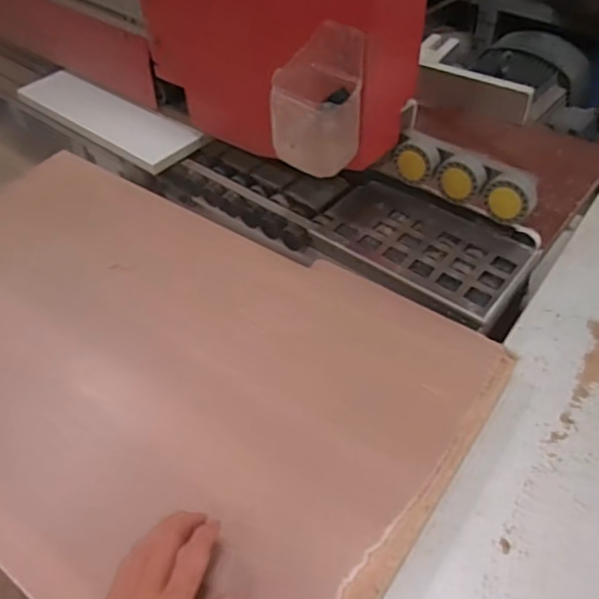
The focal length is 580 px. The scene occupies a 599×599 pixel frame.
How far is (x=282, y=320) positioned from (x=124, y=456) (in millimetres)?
235

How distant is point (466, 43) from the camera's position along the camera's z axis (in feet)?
7.371

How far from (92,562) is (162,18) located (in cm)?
64.3

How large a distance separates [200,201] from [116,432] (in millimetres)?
362

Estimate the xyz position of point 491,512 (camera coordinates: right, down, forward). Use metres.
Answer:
(0.182, 0.202, 0.547)

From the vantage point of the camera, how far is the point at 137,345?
70.3cm

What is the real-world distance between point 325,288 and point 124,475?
12.25 inches

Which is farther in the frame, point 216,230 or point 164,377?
point 216,230

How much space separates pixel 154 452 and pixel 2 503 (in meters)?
0.153

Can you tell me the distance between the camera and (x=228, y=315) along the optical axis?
0.713 m

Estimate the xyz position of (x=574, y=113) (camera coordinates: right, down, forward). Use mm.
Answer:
(561, -380, 1180)

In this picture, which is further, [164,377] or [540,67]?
[540,67]

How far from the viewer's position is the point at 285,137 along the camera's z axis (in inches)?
24.89

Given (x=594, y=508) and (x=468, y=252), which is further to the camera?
(x=468, y=252)

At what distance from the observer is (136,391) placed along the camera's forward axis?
67.3 cm

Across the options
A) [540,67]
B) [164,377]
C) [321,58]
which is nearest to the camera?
[321,58]

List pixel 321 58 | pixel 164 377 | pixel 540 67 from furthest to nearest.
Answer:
pixel 540 67
pixel 164 377
pixel 321 58

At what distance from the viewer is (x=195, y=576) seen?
43.8 centimetres

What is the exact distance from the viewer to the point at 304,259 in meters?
0.735

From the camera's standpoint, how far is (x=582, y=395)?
0.628 m

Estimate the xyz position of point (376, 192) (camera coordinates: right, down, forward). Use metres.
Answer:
(0.106, -0.147, 0.794)

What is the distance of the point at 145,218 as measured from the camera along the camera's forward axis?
0.766 m

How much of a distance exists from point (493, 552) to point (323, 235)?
1.347ft
